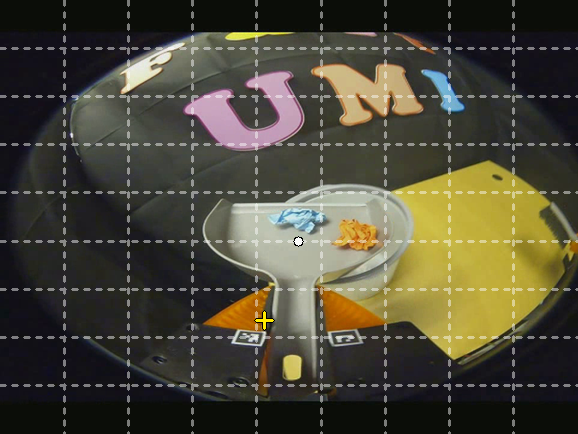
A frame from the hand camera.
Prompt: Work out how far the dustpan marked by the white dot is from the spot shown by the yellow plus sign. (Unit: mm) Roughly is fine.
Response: approx. 106 mm

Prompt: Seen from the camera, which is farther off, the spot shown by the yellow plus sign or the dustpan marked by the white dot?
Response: the dustpan marked by the white dot

